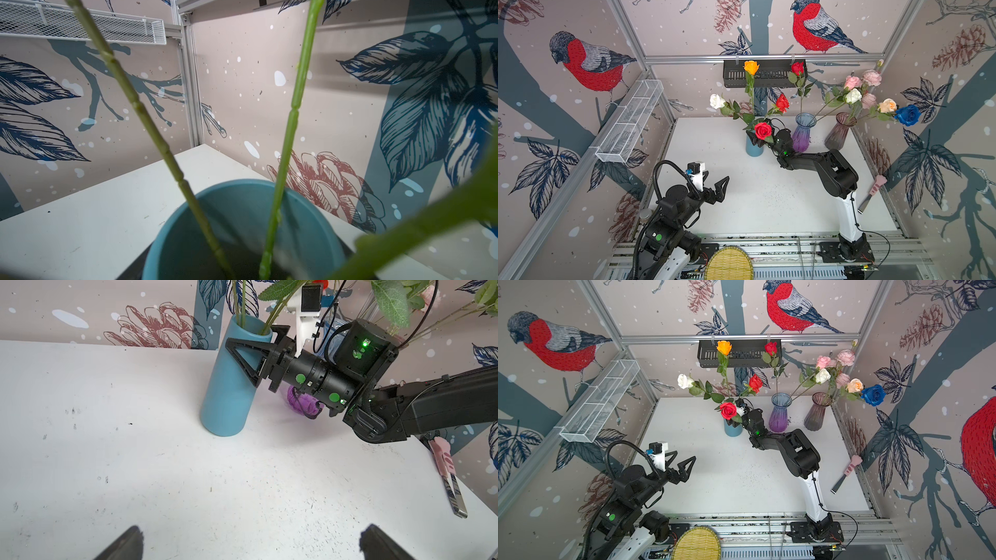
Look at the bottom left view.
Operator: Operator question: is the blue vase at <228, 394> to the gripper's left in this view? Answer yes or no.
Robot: Yes
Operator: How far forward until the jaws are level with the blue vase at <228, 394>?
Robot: About 309 millimetres
